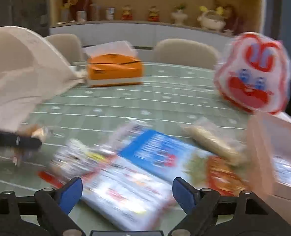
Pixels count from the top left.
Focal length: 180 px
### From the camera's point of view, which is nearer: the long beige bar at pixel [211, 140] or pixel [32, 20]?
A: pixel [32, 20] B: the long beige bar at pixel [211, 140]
B

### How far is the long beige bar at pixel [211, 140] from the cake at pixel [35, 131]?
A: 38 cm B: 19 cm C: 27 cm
C

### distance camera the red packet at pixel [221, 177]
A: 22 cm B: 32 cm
A

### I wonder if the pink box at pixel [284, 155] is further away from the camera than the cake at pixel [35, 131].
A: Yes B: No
A

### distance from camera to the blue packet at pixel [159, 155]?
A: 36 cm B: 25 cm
B

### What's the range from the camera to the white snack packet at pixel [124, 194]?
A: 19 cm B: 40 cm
A

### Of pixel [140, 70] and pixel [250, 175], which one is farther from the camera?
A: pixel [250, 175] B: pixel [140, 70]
B

